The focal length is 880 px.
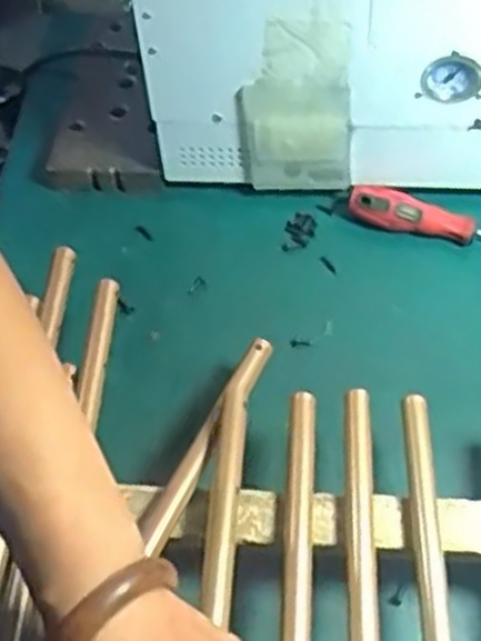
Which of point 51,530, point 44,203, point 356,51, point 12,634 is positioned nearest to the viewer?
point 51,530

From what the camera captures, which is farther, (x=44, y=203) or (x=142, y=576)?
(x=44, y=203)

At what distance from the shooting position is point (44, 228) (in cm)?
77.2

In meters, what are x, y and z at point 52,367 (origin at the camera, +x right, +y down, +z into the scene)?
(-0.092, 0.022, 0.441)

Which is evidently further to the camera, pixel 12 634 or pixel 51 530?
pixel 12 634

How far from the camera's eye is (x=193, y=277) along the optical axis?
0.719m

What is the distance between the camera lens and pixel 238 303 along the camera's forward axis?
0.704 meters

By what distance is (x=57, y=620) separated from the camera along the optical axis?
40.3cm

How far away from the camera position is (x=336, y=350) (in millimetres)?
667

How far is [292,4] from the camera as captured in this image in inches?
23.76

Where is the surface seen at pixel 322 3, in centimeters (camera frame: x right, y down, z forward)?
(5.8, -22.4, 60.4)

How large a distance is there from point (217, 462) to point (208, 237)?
0.254 m

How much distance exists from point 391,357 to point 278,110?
21.3 centimetres

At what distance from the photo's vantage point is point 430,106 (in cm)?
67.8

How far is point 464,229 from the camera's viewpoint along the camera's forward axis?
70.7 cm

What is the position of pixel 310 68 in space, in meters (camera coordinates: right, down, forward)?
(0.053, -0.191, 0.653)

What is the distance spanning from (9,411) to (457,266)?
416 mm

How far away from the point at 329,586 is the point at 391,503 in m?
0.066

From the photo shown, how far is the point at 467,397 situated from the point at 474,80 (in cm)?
23.9

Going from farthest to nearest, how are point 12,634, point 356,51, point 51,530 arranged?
point 356,51
point 12,634
point 51,530

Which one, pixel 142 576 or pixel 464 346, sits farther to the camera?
pixel 464 346

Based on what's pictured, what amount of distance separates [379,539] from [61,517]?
206 mm

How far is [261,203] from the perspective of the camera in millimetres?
761
